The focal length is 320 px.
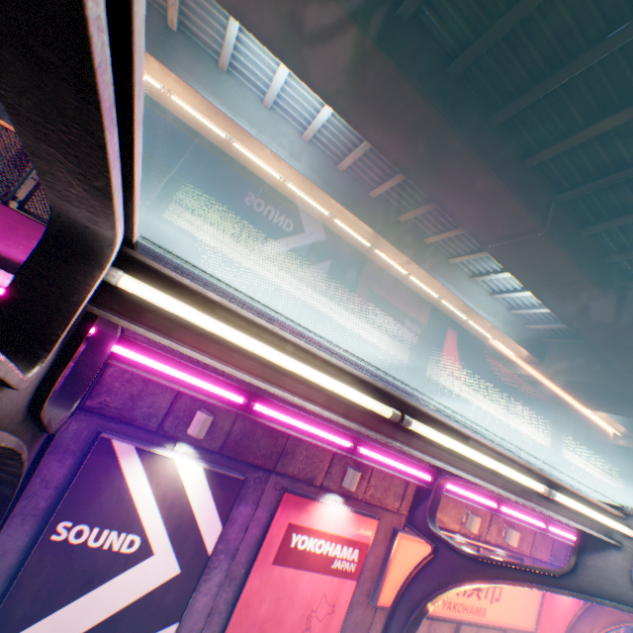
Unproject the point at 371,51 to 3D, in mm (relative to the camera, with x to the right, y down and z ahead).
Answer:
(1234, -5946, 7113)

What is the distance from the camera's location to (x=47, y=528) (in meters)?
4.74

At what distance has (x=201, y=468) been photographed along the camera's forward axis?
18.8ft

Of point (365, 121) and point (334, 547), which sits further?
point (365, 121)

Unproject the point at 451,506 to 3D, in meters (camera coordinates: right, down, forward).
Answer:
(3.69, 5.21, 8.66)

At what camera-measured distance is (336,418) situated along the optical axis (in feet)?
8.00

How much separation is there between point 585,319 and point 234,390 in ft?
48.2

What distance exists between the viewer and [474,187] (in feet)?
30.6

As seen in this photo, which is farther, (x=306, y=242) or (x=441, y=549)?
(x=306, y=242)

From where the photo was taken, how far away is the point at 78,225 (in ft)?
4.86

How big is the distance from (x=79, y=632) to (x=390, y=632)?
552cm

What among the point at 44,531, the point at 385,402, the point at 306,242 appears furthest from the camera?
the point at 306,242

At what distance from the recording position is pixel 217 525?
582cm

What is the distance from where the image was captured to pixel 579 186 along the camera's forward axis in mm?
9500

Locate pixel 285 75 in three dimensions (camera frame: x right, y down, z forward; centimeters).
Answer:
(-98, -761, 1000)

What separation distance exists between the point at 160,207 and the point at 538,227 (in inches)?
967

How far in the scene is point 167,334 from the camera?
2059mm

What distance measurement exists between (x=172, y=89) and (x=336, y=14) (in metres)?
6.95

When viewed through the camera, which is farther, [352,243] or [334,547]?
[352,243]

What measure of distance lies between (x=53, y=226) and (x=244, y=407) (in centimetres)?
425

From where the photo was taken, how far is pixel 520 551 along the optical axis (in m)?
9.97

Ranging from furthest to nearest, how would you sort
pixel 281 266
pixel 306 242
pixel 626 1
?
pixel 306 242
pixel 281 266
pixel 626 1

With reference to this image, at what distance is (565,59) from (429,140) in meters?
3.10
